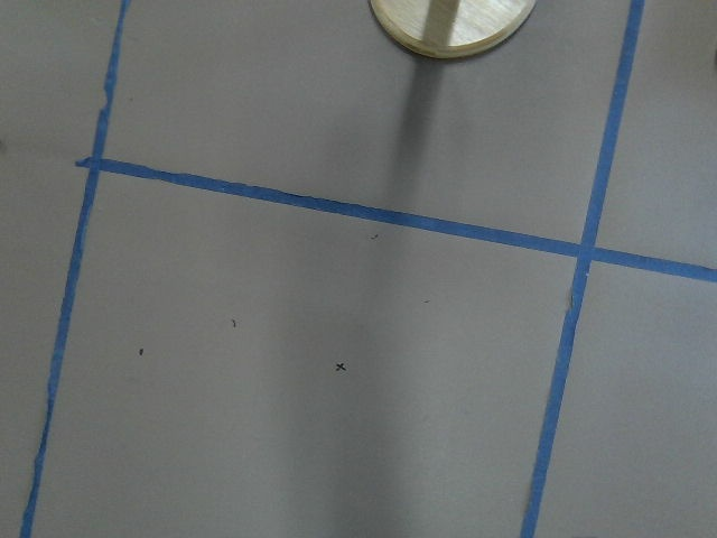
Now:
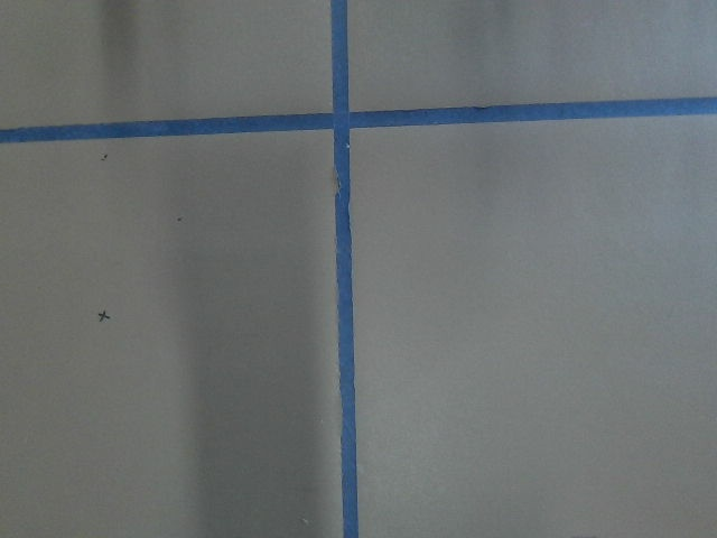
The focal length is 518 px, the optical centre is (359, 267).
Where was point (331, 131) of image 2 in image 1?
[575, 258]
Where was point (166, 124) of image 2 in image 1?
[434, 222]
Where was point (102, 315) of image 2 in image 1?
[339, 366]
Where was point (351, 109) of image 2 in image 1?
[596, 245]
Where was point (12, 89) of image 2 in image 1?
[310, 163]
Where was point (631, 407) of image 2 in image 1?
out of view
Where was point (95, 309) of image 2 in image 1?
[334, 360]
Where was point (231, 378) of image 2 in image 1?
[439, 445]
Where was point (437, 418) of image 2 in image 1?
[613, 521]
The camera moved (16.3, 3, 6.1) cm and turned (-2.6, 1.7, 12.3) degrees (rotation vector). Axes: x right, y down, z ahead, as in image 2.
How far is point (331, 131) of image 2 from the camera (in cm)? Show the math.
Same point in image 1: (575, 258)
Lens distortion: small
With the camera's turn undone = (575, 258) rotated by (2.6, -1.7, -12.3) degrees = (549, 191)
Parallax in x = 549 - 331 = 218 px
Pixels from centre = 549 - 359 = 190 px
Depth = (focal length * move right - pixels from centre * move ahead) / parallax = (518 * 16.3 - 190 * 6.1) / 218 = (8443.4 - 1159) / 218 = 7284.4 / 218 = 33.4 cm
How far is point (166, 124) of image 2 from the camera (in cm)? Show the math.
Same point in image 1: (434, 222)
Lens distortion: small
With the camera's turn undone = (434, 222) rotated by (2.6, -1.7, -12.3) degrees = (405, 185)
Parallax in x = 405 - 166 = 239 px
Pixels from centre = 405 - 359 = 46 px
Depth = (focal length * move right - pixels from centre * move ahead) / parallax = (518 * 16.3 - 46 * 6.1) / 239 = (8443.4 - 280.6) / 239 = 8162.8 / 239 = 34.2 cm
